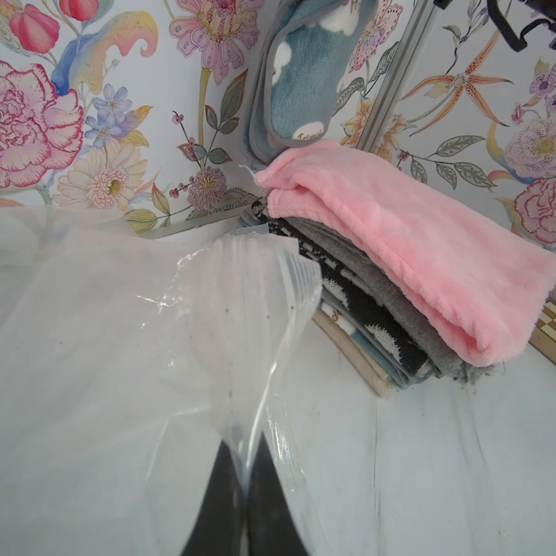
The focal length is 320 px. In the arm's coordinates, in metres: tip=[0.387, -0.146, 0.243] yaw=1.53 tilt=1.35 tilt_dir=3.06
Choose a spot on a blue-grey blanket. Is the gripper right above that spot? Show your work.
Blue-grey blanket: pixel (302, 88)
Where the gripper would land: below the picture
Offset right in the picture ≈ 0.063 m
Offset up in the picture ≈ 0.380 m
Picture right, in the arm's axes = (cos(yaw), sin(yaw)) = (cos(1.53), sin(1.53)) = (0.041, 0.999)
Picture up, in the arm's axes = (-sin(yaw), cos(yaw)) = (-0.999, 0.041)
Move = offset right × picture right + offset up × picture up = 0.063 × (0.041, 0.999) + 0.380 × (-0.999, 0.041) = (-0.377, 0.079) m
New position = tip + move = (0.387, -0.146) + (-0.377, 0.079) = (0.010, -0.067) m
Length of the move = √((-0.377)² + 0.079²) = 0.385 m
Lined up (within 0.02 m)? 0.385 ≥ 0.02, so no
